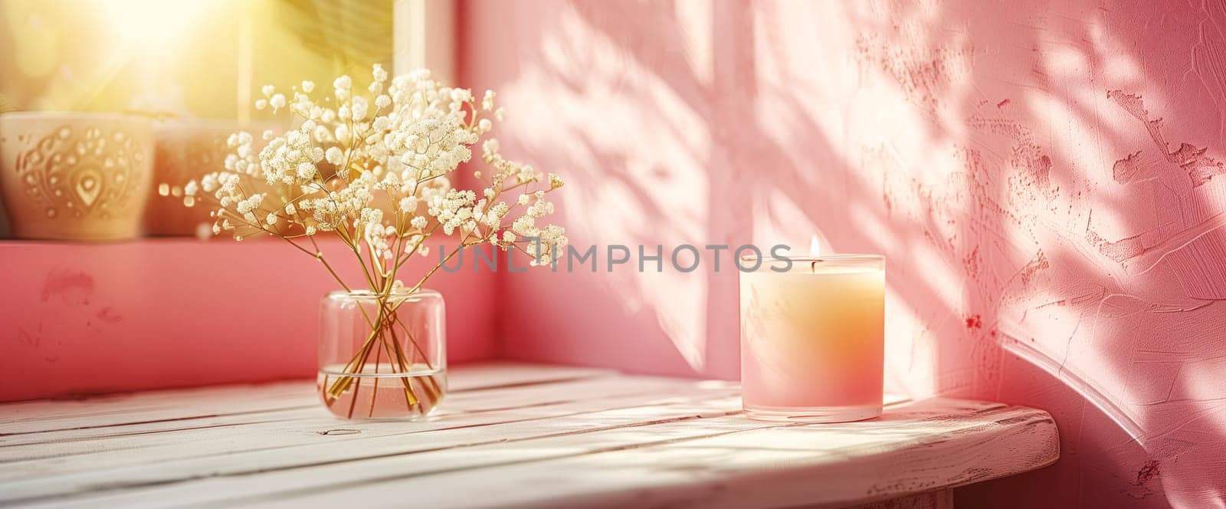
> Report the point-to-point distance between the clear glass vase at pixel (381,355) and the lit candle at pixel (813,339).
Measured point to point, the clear glass vase at pixel (381,355) and the lit candle at pixel (813,339) are 256 millimeters apart.
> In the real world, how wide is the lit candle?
For the lit candle, the width is 82 millimeters.
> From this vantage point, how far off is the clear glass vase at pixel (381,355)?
The clear glass vase at pixel (381,355) lies at roughly 1024 millimeters from the camera.
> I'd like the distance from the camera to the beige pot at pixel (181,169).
The beige pot at pixel (181,169) lies at roughly 1211 millimeters from the camera.
